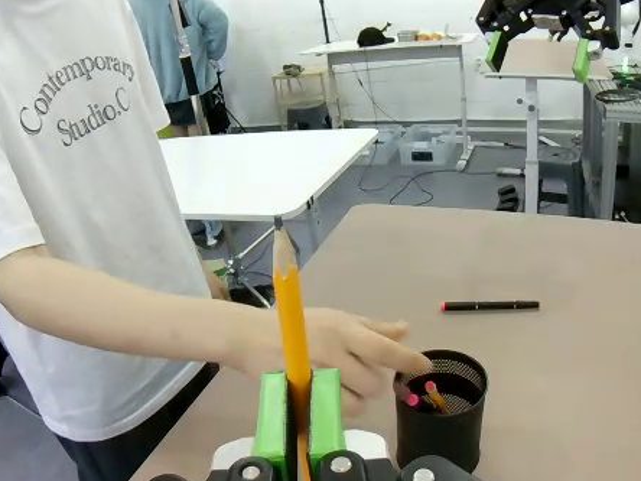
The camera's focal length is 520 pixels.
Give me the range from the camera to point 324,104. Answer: 4321 millimeters
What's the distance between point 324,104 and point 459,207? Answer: 1708 millimeters
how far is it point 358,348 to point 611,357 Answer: 351 millimeters
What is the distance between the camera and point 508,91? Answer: 4022 millimeters
